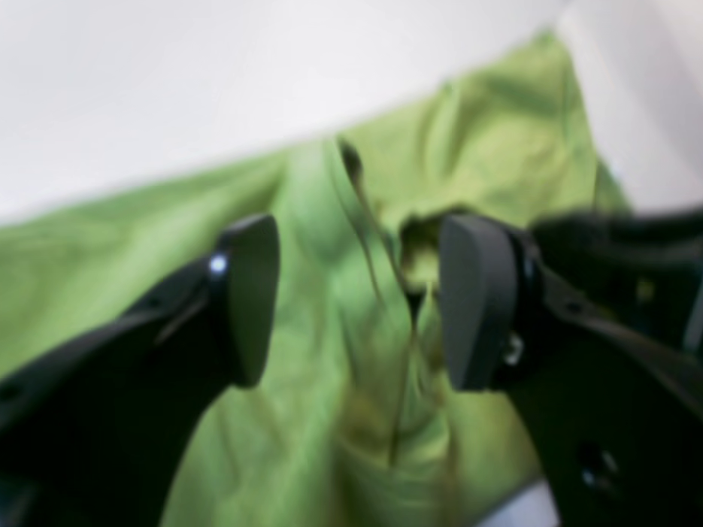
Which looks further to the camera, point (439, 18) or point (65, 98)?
point (439, 18)

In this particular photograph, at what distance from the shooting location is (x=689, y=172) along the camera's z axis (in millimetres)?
343

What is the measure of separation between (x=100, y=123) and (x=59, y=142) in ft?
0.074

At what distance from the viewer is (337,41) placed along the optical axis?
28.6 centimetres

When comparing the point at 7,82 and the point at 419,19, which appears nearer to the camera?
the point at 7,82

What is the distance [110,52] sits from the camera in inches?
9.66

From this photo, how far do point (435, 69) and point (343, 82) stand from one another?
2.87 inches

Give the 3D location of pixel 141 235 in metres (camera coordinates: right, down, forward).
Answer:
(-0.104, -0.014, 0.207)

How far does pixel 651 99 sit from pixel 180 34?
0.394 metres

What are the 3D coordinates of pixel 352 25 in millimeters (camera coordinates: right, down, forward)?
(1, -171, 294)

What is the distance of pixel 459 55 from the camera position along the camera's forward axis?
30.7cm

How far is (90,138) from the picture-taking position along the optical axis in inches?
8.86

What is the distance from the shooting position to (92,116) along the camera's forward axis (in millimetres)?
230

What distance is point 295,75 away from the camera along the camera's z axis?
270mm

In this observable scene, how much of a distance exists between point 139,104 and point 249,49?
79 mm

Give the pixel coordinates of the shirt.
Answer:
(24, 294)

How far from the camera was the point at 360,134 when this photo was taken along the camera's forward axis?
261mm
